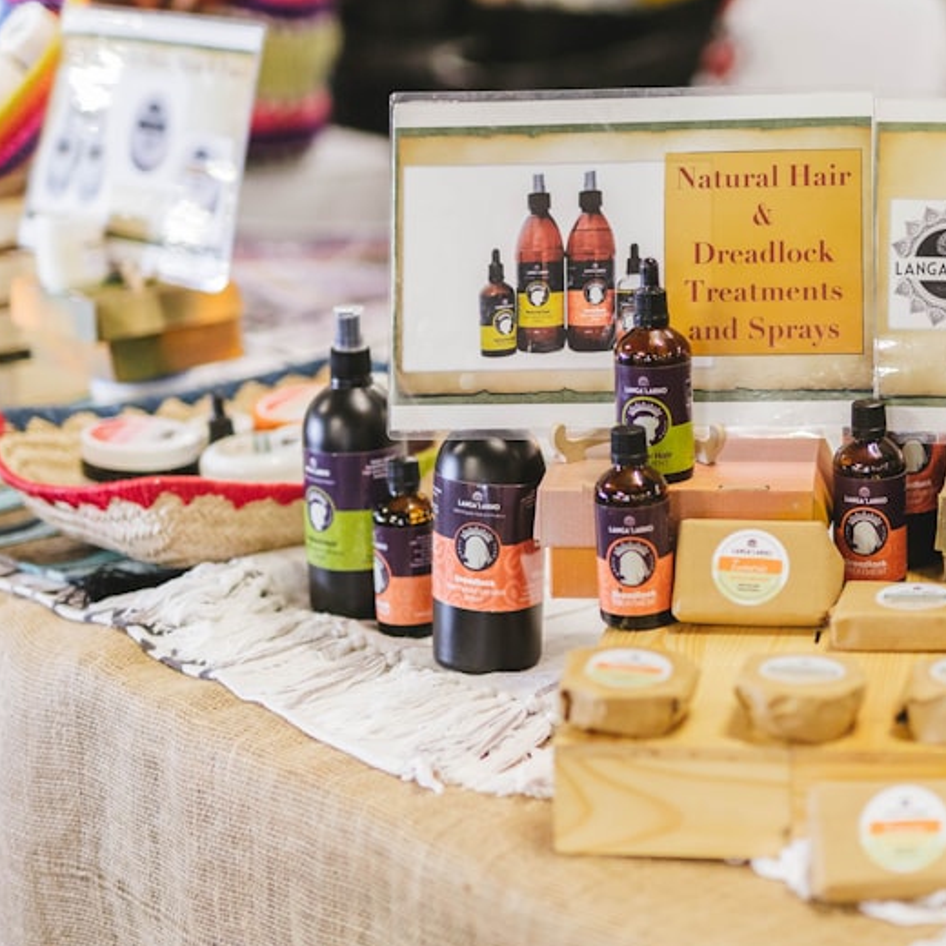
Tell me the distance between the bottle with green label at x=342, y=475 and the wicker basket at x=146, y=499. Give it in m. Leave out the unit.
0.15

What width must the gripper clear to close on the bottle with green label at x=342, y=475? Give it in m. Leave out the unit.
0.05

How distant is the cardboard box at x=708, y=490 from the dark amber spray bottle at x=657, y=381? Give it in m. Leave out the unit.
0.07

Camera-to-dark amber spray bottle at x=657, y=381 range? Give it in m. Leave out the unit.
1.83

Grasp planning: width of the dark amber spray bottle at x=657, y=381? Give it in m. Leave out the unit.
0.05

Give me the longest visible dimension of the bottle with green label at x=342, y=475. Give it in m. Leave out the unit.
0.19

